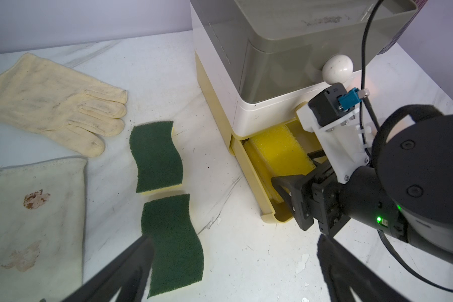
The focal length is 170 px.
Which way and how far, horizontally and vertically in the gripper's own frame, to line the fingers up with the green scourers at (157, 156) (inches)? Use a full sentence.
To line the gripper up with the green scourers at (157, 156) in its own frame, it should move 5.2 in left and 1.9 in down.

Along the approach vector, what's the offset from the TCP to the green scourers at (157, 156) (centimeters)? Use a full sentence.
The gripper's remaining advance to be level with the green scourers at (157, 156) is 18.0 cm.

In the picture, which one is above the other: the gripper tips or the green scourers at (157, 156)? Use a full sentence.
In the picture, the green scourers at (157, 156) is above the gripper tips.

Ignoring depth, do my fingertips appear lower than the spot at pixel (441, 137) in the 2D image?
Yes.

